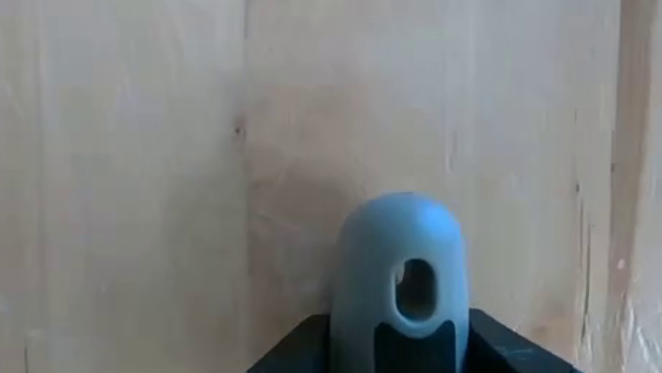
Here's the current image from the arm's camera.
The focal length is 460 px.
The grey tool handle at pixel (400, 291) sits 3cm from the gripper's fingertips.
